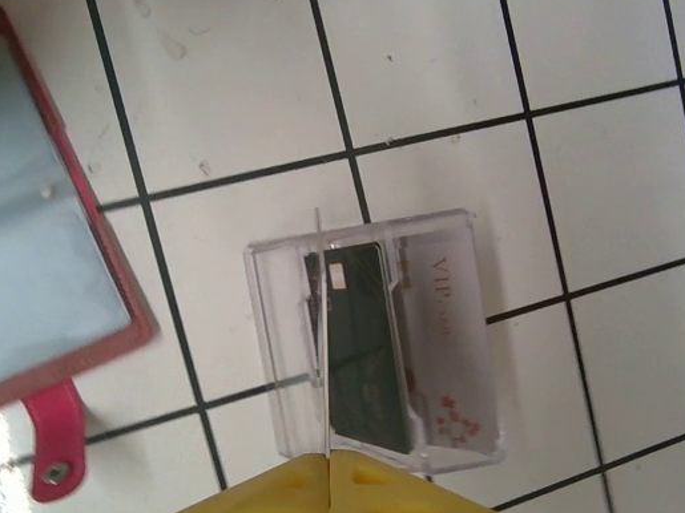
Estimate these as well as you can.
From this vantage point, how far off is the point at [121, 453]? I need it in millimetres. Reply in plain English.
The depth at the point at [121, 453] is 229 mm.
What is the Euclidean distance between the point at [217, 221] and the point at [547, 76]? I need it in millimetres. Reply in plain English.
distance from the point at [217, 221] to the point at [547, 76] is roughly 190 mm
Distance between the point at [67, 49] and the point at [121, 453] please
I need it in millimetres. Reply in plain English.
In the real scene, the point at [67, 49] and the point at [121, 453] are separated by 182 mm, point to point.
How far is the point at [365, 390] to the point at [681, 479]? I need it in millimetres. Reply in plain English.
The actual distance between the point at [365, 390] and the point at [681, 479] is close to 218 mm.
